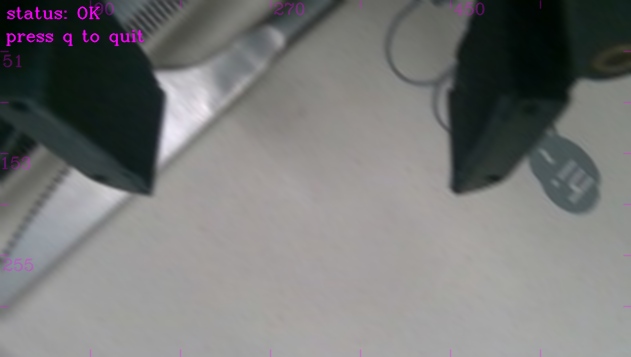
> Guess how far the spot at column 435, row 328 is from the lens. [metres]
about 0.168 metres
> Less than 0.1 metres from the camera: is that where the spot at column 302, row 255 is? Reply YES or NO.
NO
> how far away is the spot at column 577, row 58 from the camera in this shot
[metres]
about 0.065 metres
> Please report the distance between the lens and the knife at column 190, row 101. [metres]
about 0.152 metres
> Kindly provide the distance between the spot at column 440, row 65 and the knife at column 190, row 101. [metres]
about 0.076 metres
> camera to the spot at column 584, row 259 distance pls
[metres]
about 0.164 metres
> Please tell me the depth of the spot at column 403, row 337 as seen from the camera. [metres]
about 0.169 metres
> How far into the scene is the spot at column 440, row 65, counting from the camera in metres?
about 0.151 metres
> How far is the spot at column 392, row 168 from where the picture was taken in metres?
about 0.157 metres
